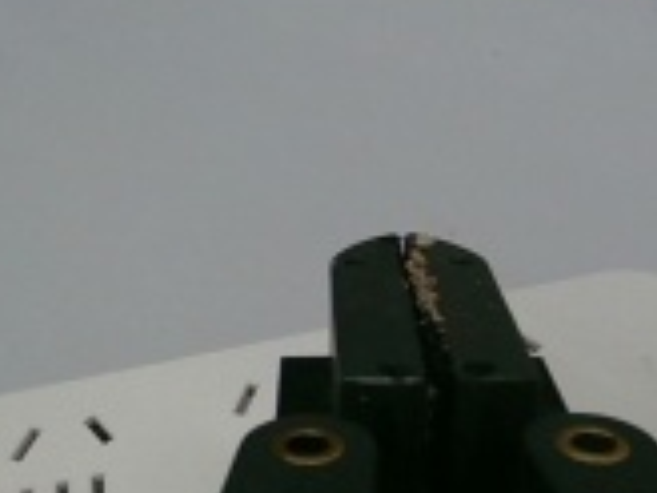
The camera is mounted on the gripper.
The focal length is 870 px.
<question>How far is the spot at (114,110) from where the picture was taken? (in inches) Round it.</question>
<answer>13 inches</answer>
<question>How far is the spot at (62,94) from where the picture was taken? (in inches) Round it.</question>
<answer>13 inches</answer>
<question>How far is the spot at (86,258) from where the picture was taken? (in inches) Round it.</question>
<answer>10 inches</answer>
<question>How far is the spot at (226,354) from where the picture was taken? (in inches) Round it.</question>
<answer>7 inches</answer>
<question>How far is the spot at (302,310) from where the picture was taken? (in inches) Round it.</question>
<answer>9 inches</answer>
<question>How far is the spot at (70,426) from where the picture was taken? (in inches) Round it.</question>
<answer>6 inches</answer>
